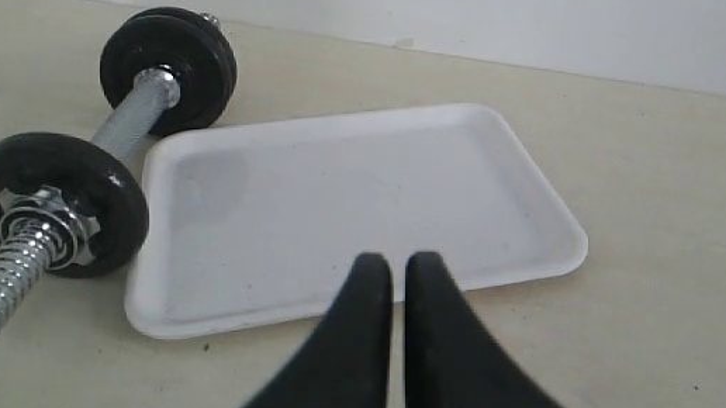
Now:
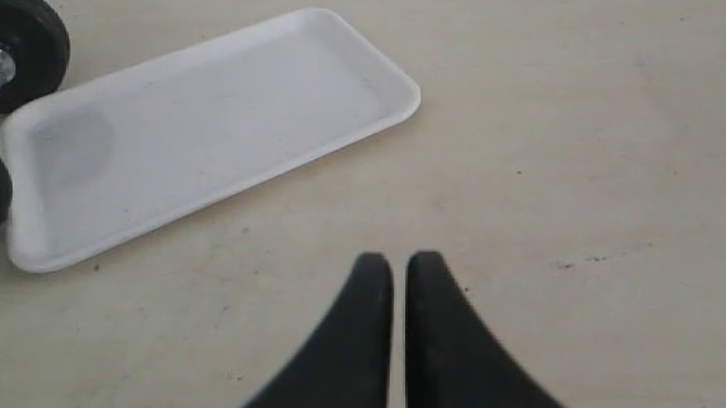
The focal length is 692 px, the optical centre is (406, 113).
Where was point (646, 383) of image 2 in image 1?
out of view
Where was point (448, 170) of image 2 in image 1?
[607, 356]
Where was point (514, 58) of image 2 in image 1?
[699, 231]
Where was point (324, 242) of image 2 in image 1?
hidden
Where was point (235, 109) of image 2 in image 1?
[381, 199]
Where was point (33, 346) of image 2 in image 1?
out of view
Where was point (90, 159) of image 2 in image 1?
[226, 213]
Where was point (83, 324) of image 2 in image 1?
out of view
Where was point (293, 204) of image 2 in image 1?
hidden
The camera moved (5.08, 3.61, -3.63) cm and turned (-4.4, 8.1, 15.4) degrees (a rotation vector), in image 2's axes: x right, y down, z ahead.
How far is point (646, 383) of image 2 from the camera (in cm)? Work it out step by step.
Match in image 1: out of view, so can't triangulate
Estimated depth ≈ 28.1 cm
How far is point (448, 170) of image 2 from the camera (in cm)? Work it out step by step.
Match in image 1: (607, 356)
Lens distortion: small
Corrected for the turn = (607, 356) rotated by (4.4, -8.1, -15.4) degrees = (549, 245)
Disparity in x = 549 - 448 = 101 px
Pixels from centre = 549 - 406 = 143 px
Depth = (focal length * move right - pixels from centre * move ahead) / disparity = (692 * 5.08 - 143 * (-3.63)) / 101 = (3515.36 - (-519.09)) / 101 = 4034.45 / 101 = 39.9 cm
